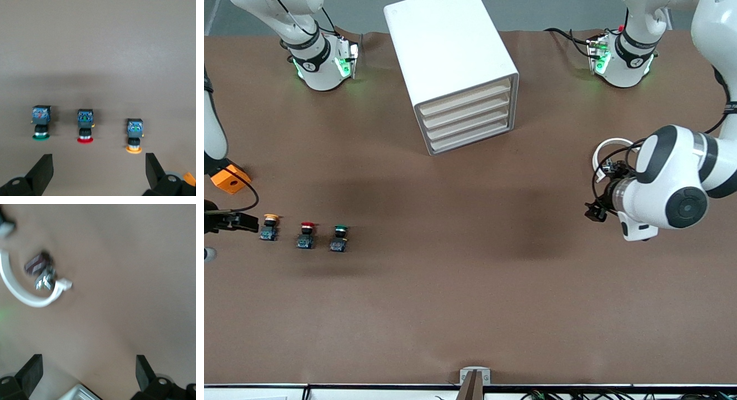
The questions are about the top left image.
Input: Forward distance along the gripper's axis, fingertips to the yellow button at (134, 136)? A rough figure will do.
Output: Approximately 0.20 metres.
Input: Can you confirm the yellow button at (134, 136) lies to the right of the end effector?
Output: Yes.
